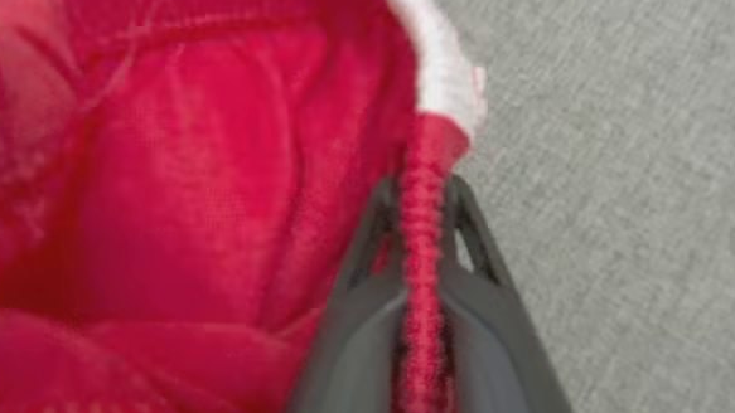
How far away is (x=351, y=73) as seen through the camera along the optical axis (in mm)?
127

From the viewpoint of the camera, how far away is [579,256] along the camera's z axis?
0.11m

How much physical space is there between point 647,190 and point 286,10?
8.1cm

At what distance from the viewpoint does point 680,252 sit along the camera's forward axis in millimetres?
110

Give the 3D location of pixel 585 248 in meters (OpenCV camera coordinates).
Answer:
(0.038, 0.007, 0.110)

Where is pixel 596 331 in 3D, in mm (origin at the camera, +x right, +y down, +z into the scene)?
(38, 20, 105)

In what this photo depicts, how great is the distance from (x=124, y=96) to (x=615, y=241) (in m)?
0.10

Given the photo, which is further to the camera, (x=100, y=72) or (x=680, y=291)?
(x=100, y=72)

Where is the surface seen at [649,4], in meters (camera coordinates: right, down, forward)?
(0.064, -0.045, 0.132)

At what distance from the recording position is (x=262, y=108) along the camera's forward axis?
12.7cm

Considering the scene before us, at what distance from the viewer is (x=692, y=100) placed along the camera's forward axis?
0.399 feet

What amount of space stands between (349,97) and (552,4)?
0.05 meters

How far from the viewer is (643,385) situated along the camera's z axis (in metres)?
0.10

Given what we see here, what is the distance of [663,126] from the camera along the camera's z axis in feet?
0.39

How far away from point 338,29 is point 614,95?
5.9 cm

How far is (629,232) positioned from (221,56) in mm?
89

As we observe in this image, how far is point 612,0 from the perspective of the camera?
0.435 feet

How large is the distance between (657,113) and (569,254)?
37 mm

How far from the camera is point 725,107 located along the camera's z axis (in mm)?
121
